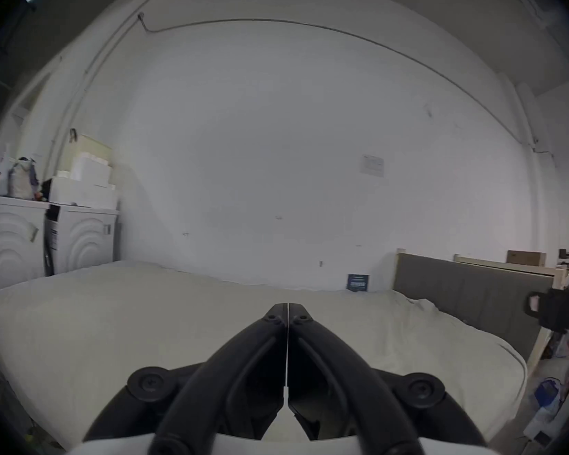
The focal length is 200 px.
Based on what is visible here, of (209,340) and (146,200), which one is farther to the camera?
(146,200)

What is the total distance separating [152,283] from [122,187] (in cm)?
100.6

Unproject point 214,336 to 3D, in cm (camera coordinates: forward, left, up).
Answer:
(54.7, 23.0, -35.3)

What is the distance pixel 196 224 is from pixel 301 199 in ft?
2.505

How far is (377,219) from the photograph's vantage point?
1390 mm

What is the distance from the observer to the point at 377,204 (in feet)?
4.566

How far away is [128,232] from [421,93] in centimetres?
313.2

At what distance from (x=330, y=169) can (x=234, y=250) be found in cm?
90.5

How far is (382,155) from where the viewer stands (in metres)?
1.398

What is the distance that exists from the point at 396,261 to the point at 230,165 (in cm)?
143.0

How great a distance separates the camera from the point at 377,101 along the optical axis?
1402 mm

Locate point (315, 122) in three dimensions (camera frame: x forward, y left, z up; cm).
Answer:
(136.8, -23.6, 82.4)

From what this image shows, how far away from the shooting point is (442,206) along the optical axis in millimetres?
1445

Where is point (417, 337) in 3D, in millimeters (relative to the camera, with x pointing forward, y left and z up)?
(571, -521, -439)

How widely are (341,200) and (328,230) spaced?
0.246 meters

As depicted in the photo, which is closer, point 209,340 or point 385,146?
point 209,340

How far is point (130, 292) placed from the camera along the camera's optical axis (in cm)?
66.9

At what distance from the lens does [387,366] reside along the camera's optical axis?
439 millimetres

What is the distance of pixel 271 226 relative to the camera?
1.336 meters

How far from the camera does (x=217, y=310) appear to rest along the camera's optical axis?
73.8 centimetres

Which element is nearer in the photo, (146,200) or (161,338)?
(161,338)
